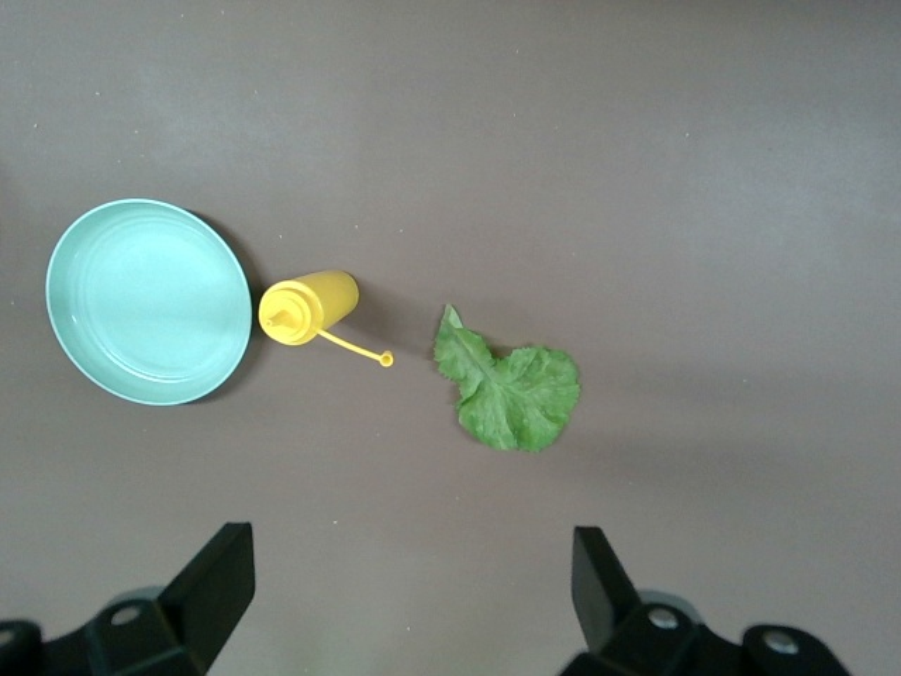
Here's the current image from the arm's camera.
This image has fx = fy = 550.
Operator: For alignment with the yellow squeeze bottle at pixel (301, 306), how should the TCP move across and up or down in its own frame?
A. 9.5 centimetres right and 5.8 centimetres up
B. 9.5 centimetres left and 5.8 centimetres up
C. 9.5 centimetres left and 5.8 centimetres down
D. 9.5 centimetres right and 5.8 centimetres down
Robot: B
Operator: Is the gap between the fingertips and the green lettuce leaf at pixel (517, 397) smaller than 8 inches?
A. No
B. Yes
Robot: A
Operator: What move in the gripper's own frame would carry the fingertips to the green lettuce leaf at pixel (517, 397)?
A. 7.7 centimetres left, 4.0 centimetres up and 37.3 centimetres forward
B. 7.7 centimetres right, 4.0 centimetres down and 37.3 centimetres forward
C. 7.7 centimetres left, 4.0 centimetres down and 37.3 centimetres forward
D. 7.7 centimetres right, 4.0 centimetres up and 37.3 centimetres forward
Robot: B
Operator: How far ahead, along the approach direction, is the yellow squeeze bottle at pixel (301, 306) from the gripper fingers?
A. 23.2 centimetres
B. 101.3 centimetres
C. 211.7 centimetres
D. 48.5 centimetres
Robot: A
